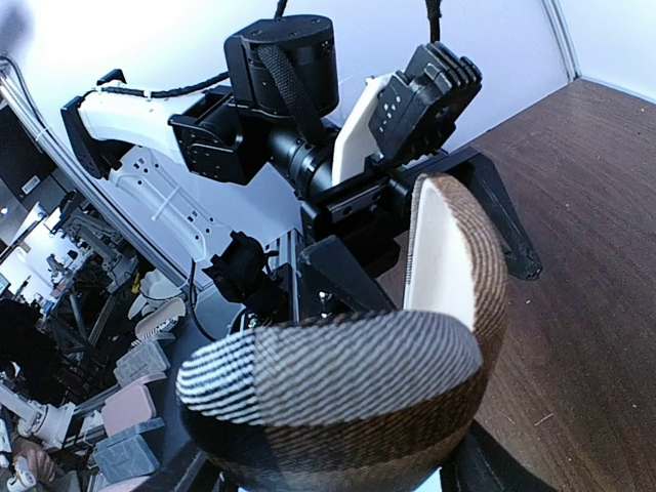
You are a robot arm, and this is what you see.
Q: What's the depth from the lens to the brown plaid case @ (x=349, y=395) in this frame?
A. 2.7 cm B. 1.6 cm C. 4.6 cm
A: C. 4.6 cm
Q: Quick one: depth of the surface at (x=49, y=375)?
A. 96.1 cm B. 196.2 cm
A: B. 196.2 cm
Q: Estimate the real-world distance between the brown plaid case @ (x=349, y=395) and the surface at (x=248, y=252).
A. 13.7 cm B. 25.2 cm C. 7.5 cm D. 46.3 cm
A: D. 46.3 cm
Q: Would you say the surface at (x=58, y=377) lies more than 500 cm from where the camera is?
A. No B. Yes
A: A. No
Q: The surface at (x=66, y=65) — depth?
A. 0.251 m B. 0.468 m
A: B. 0.468 m
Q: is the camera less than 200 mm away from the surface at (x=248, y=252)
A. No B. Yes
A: A. No
